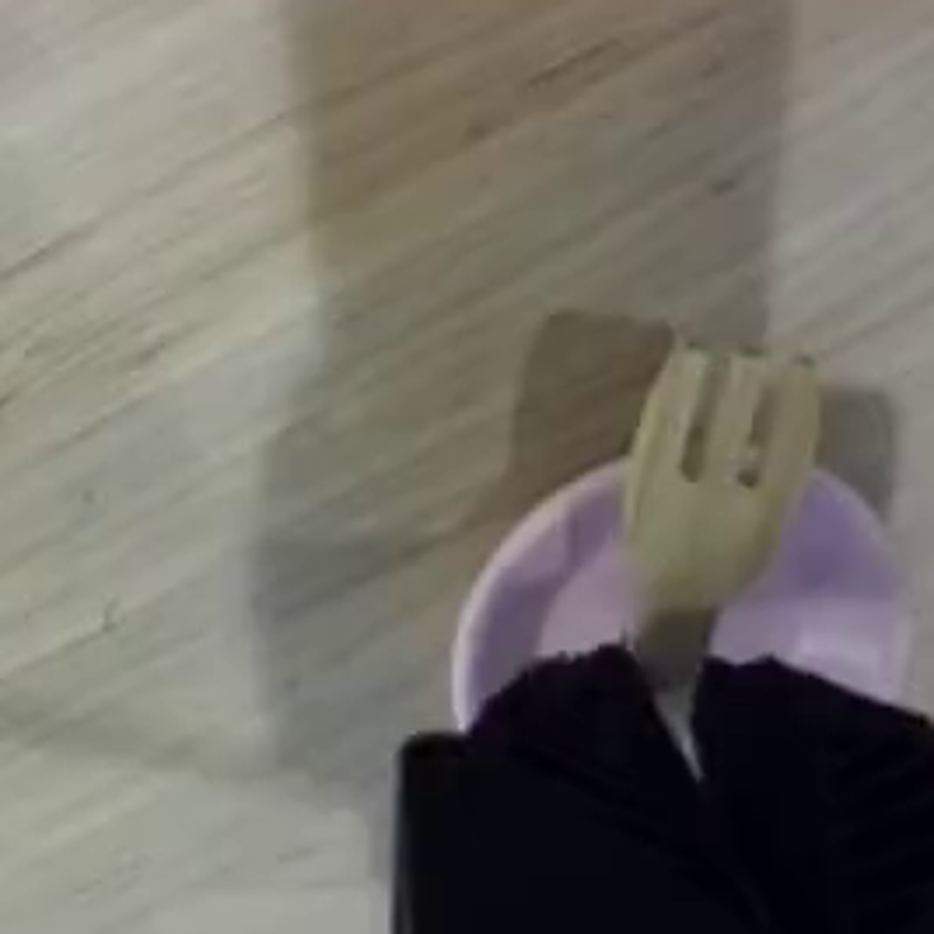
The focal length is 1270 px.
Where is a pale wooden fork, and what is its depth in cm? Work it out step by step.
Location: (732, 407)
Endpoints: (626, 493), (777, 538)
Size in pixels = sqrt((777 - 626)^2 + (538 - 493)^2) = 158 px
Actual size ≈ 2.5 cm
Depth = focal length * actual size / size in pixels = 1270 * 2.5 / 158 = 20.1 cm
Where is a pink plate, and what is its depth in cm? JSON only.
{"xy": [820, 617], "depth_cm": 22.0}
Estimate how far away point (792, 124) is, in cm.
19.2
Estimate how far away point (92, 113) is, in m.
0.181
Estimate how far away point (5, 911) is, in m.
0.237
